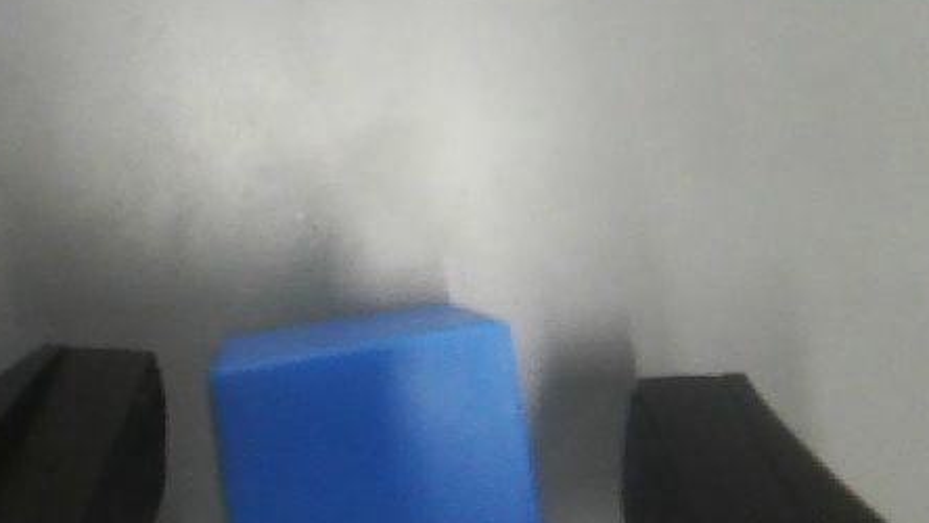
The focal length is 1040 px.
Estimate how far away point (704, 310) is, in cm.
14.8
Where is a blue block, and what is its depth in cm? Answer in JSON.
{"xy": [379, 521], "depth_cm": 11.6}
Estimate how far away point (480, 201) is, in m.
0.146
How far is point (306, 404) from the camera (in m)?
0.116
